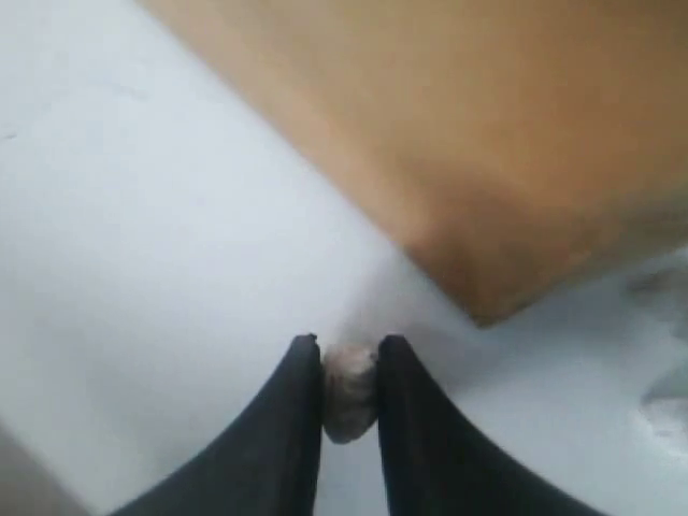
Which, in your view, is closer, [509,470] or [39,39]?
[509,470]

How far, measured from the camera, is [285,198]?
5.68 inches

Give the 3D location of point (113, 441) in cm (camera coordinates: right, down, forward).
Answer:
(-5.7, 5.2, 13.3)

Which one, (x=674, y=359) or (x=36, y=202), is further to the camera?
(x=36, y=202)

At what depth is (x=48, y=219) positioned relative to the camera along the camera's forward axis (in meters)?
0.148

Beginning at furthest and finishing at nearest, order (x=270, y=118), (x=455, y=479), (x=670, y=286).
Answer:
(x=270, y=118)
(x=670, y=286)
(x=455, y=479)

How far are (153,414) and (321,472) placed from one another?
0.045 meters

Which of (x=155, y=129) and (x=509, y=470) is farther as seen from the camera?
(x=155, y=129)

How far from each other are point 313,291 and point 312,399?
4.7cm

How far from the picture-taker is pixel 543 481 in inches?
2.62

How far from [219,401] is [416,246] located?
63 mm

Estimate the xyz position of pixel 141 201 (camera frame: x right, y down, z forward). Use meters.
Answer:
(-0.056, -0.009, 0.147)

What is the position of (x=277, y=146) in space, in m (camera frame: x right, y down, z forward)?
(-0.018, -0.024, 0.148)

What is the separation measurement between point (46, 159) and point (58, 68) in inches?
1.13

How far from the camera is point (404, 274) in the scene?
13.7 centimetres

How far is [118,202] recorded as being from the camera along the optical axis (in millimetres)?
148

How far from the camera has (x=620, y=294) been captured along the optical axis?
13.1 cm

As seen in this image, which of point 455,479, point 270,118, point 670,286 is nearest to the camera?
point 455,479

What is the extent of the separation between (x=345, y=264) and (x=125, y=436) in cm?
7.0

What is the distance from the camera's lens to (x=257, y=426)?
0.080 m

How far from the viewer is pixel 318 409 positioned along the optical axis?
0.101m

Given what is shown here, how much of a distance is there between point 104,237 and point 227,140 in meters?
0.043

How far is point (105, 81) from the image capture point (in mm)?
157
